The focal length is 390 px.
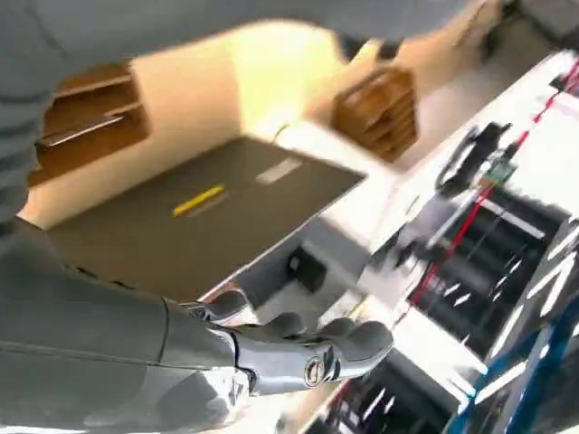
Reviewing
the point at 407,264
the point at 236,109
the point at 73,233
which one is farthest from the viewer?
the point at 407,264

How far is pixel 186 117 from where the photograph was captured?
0.559 metres

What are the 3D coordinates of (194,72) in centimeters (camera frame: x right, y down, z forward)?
(-12.6, -19.0, 51.6)

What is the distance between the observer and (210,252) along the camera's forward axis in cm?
42.9

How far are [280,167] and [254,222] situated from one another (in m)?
0.133

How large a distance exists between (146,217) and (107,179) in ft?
0.271

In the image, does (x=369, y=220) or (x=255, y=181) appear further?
(x=369, y=220)

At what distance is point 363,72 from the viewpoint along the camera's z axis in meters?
0.869

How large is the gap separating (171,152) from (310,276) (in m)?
2.643

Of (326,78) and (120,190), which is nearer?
(120,190)

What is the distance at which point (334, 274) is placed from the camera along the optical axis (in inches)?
121.60

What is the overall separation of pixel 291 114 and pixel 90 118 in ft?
1.608

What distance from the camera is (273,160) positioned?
58.8cm

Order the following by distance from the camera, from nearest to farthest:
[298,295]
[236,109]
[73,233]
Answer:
1. [73,233]
2. [236,109]
3. [298,295]

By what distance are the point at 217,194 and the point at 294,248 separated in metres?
2.588

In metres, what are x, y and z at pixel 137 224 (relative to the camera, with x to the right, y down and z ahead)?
(-0.188, 0.010, 0.484)

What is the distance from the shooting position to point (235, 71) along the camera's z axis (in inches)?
22.45

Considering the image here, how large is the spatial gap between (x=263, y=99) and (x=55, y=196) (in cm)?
35.3

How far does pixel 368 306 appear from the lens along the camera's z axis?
2.918 m

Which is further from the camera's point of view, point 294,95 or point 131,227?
point 294,95

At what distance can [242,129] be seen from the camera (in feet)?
2.215

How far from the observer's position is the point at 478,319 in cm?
542.4

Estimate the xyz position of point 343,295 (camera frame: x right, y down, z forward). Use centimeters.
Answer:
(40.8, 59.4, 296.3)
